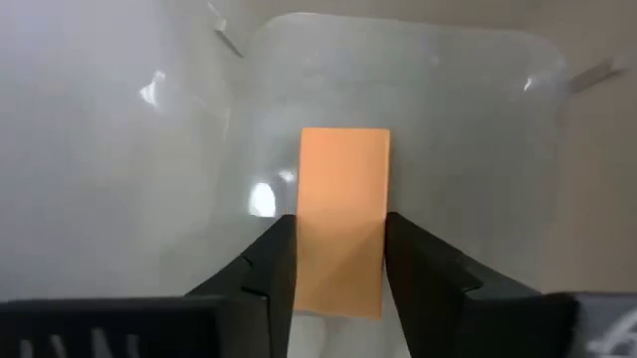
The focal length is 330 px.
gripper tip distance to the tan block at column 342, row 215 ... 12 mm
